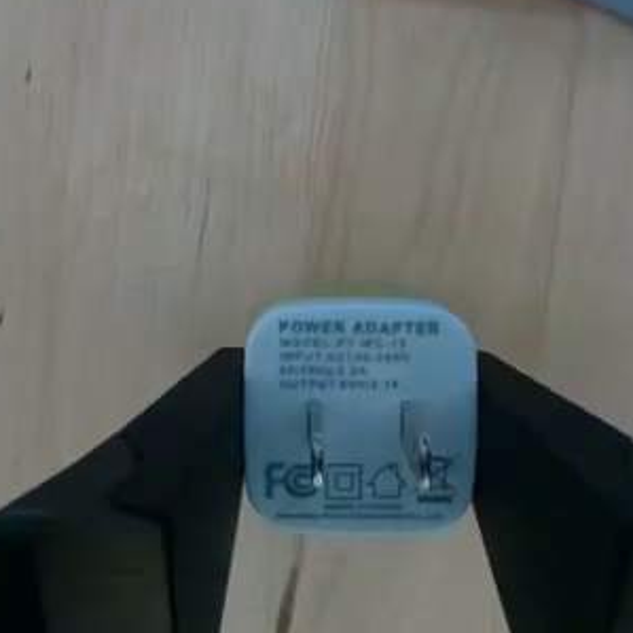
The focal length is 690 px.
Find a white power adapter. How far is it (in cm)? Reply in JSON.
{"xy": [360, 363], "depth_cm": 9.3}
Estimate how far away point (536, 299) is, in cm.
13.1
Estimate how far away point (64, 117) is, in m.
0.133
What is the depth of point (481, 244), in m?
0.131
